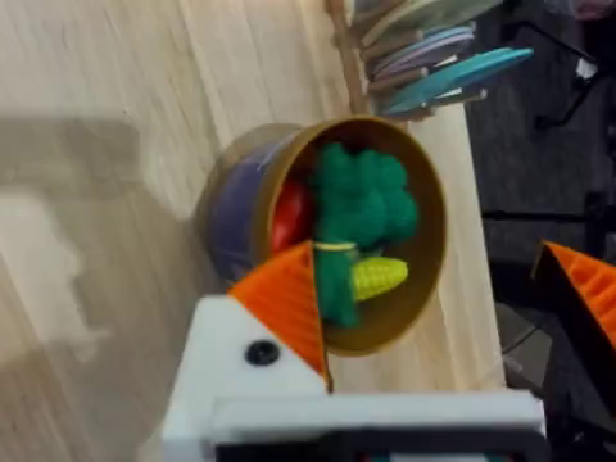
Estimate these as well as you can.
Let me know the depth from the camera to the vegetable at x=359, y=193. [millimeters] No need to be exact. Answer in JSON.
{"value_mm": 267}
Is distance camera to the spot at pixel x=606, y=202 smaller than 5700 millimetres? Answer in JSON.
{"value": true}
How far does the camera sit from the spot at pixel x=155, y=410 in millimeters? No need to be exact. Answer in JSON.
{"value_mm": 299}
